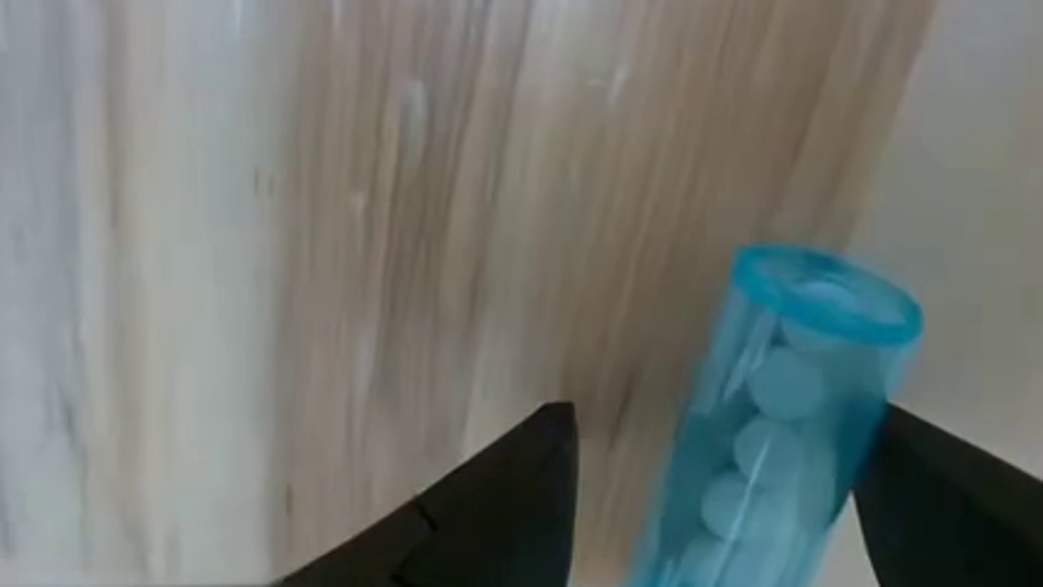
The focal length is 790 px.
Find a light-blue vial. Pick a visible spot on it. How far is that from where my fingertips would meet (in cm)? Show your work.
Where the fingertips would meet: pixel (714, 438), depth ≈ 11.0 cm
Light-blue vial: pixel (818, 328), depth ≈ 8.6 cm
Ahead = object depth − fingertip depth = 8.6 − 11.0 = -2.4 cm
Right of the fingertips ≈ 0.9 cm
Down from the fingertips ≈ -1.6 cm
Total distance = √(ahead² + right² + down²) = √((-2.4)² + 0.9² + (-1.6)²) = 3.0 cm
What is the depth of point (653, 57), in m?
0.089
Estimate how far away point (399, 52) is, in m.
0.091
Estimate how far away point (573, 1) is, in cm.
8.7
